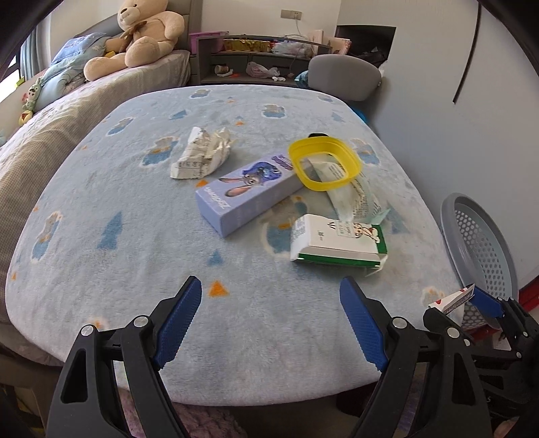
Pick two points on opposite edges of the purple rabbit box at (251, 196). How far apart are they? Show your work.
Real size ~ 5.2 cm
Opposite edges: (236, 170), (261, 213)
Size in the image = sqrt((261 - 236)**2 + (213 - 170)**2) = 50 px
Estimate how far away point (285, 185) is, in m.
0.213
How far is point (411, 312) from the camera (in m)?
0.162
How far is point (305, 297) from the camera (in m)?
0.167
